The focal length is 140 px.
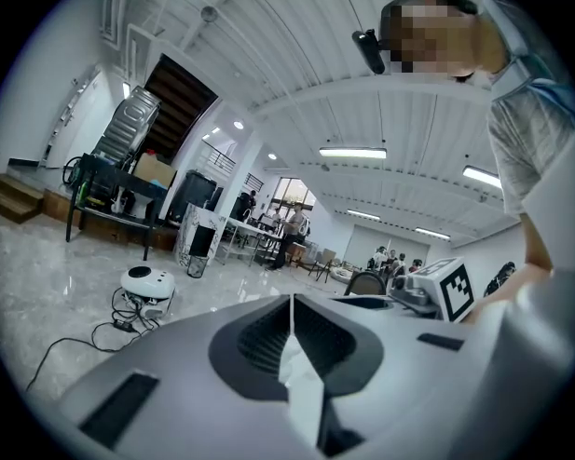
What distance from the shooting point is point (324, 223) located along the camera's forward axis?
456.0 cm

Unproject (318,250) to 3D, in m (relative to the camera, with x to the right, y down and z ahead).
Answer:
(0.998, 0.655, 4.497)

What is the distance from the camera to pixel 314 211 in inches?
187.75

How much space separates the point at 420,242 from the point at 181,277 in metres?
5.905

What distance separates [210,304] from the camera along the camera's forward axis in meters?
1.146

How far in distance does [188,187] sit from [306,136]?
2.350 meters

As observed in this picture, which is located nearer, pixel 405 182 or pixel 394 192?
pixel 405 182

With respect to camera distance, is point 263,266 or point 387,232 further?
point 387,232

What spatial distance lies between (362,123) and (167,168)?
2852 millimetres

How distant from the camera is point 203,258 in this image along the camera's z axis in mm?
1551

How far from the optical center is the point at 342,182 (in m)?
3.539

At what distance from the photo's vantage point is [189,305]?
3.224 ft

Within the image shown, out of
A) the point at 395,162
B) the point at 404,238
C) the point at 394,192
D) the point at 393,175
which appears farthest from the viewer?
the point at 404,238

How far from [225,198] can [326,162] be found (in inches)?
94.96

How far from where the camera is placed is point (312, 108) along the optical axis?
5.805 ft

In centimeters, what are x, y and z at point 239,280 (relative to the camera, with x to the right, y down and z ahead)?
(-69.0, 74.0, 193.6)

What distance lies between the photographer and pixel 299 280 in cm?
309.1

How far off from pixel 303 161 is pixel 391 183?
222.5 cm

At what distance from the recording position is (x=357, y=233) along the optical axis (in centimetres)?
431.8

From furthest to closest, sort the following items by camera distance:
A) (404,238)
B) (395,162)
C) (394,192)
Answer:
1. (404,238)
2. (394,192)
3. (395,162)

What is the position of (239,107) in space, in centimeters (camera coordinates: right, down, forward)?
(-82.6, -210.6, 189.9)

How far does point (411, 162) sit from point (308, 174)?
2555 mm
